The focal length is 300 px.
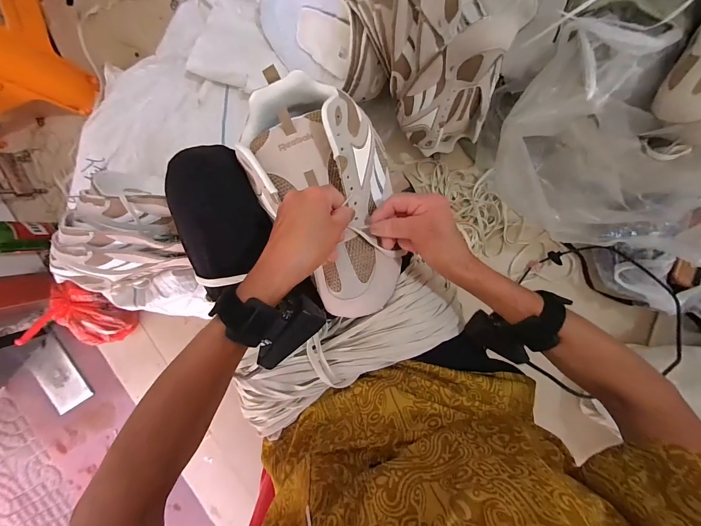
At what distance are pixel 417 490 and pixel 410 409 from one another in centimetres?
8.8

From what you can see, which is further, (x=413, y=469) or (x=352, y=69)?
(x=352, y=69)

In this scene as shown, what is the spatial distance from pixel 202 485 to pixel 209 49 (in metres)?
1.03

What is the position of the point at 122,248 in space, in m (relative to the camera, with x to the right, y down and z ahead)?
(-0.401, -0.026, 0.535)

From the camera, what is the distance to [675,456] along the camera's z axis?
0.22 metres

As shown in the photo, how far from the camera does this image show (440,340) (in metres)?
0.35

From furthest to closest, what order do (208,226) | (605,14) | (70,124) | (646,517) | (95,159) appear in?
(70,124)
(95,159)
(605,14)
(208,226)
(646,517)

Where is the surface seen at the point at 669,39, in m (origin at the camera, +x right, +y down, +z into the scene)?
(0.449, -0.315, 0.429)

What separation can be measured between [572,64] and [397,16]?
0.29 metres

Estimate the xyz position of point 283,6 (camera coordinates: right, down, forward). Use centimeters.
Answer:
(-13.7, -52.7, 62.3)

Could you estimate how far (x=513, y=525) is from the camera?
18.8 centimetres

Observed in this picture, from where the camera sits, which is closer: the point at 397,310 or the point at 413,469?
the point at 413,469

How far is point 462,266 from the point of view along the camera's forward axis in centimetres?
29.2

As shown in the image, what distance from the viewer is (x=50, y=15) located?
28.37 inches

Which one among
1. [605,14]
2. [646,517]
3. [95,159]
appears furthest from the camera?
[95,159]

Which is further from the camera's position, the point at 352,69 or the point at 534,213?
the point at 352,69

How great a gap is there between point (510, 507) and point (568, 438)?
2.253 feet

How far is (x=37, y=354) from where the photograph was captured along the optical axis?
0.77 metres

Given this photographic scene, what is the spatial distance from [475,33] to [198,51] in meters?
0.53

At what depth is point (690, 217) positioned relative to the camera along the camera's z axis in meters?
0.55

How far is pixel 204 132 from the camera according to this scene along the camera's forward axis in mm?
632

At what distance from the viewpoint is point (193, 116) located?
0.63 m

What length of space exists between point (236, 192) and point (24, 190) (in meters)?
0.77
